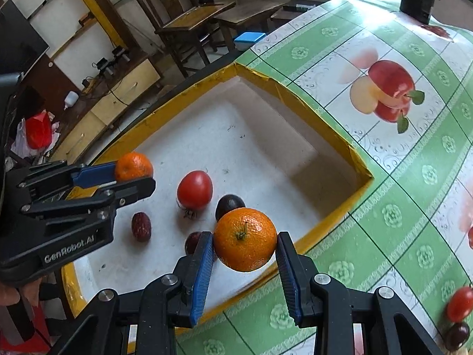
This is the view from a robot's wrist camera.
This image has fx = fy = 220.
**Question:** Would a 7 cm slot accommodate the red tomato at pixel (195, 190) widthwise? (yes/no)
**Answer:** yes

